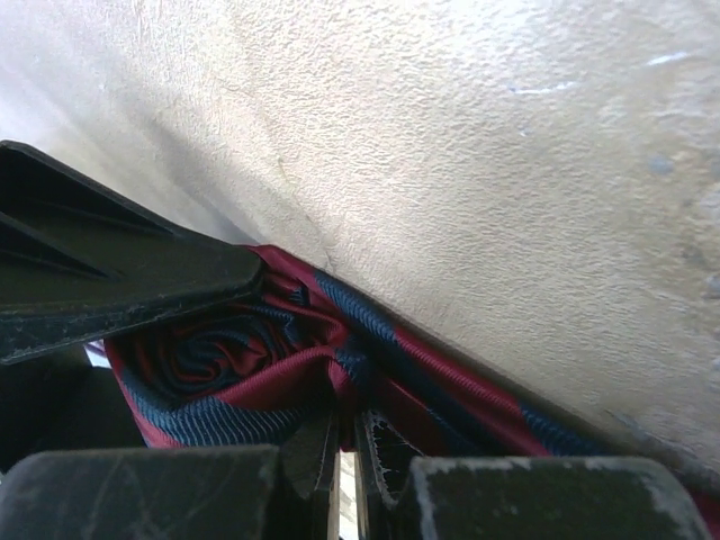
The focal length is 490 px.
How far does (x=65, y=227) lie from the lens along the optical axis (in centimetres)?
13.3

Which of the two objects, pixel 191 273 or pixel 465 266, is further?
pixel 191 273

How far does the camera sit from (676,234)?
0.06 metres

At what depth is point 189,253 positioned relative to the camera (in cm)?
13.3

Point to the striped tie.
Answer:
(232,361)

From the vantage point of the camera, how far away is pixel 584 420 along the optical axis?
9.3 centimetres

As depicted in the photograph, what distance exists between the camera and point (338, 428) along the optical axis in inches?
4.82

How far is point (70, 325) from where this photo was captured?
0.11 m

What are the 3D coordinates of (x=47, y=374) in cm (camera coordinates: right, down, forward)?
(-11.3, 3.8, 17.5)

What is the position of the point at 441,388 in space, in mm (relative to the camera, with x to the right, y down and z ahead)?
(19, 27, 111)

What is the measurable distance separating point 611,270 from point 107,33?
0.460ft

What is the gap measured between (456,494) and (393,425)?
0.08 metres

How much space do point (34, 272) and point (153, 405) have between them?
0.04 m

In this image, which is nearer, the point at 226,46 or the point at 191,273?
the point at 226,46

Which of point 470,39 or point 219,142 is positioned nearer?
point 470,39

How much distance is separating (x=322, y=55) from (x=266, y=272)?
0.07 m

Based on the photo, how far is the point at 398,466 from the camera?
8.6 centimetres

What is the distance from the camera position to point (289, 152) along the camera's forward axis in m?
0.11
